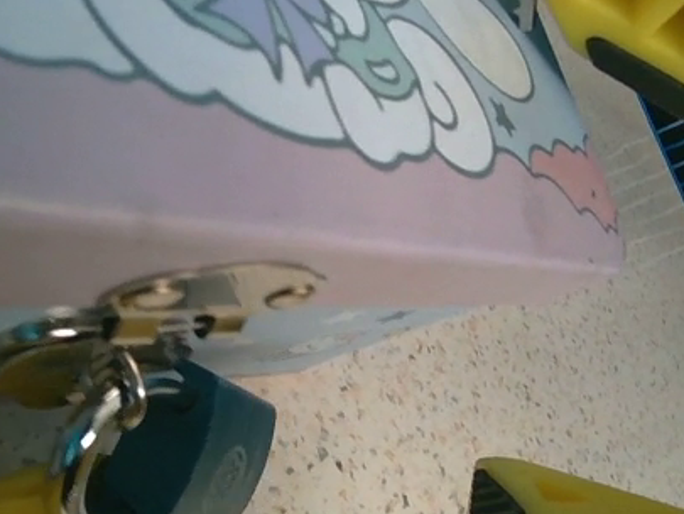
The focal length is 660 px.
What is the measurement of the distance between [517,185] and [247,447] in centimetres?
5.0

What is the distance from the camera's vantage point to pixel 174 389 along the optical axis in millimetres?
78

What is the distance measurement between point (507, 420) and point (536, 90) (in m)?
0.14

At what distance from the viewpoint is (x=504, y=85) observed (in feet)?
0.32

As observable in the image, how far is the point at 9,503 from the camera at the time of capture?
7.2cm

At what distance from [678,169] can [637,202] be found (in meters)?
0.22

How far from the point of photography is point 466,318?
0.22 meters

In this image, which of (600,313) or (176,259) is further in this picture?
(600,313)

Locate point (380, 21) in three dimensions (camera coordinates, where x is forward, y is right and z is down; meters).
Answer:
(0.075, 0.004, -0.027)

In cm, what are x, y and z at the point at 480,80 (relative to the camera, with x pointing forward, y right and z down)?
(9.1, 1.9, -2.4)

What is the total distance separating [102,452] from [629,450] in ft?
0.87

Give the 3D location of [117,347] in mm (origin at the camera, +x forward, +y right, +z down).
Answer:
(64, -23, 9)

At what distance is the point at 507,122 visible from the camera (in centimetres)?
9.2

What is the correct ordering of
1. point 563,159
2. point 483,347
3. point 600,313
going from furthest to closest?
1. point 600,313
2. point 483,347
3. point 563,159

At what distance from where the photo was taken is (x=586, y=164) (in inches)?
4.42

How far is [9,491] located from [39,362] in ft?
0.07

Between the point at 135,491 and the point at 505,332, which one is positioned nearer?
the point at 135,491

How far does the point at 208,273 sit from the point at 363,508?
0.12m

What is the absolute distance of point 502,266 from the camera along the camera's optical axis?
0.258ft

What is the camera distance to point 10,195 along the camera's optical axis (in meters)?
0.03

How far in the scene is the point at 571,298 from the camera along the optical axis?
298mm

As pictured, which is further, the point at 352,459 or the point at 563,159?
the point at 352,459

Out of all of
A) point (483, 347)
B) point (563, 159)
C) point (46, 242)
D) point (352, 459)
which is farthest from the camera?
point (483, 347)
